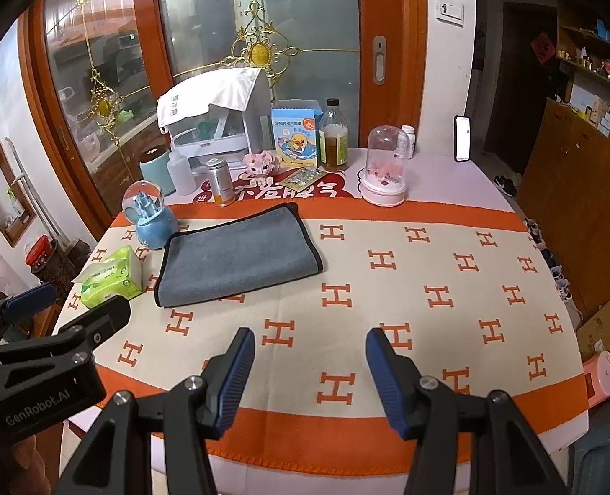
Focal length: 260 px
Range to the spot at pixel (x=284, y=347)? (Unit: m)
0.341 meters
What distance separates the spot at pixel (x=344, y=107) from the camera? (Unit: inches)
28.6 inches
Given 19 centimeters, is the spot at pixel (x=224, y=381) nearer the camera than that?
yes
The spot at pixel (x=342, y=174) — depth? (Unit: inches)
25.8 inches
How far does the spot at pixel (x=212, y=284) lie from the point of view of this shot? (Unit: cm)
40.2 centimeters
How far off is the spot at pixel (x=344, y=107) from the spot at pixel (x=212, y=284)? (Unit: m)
0.665 meters
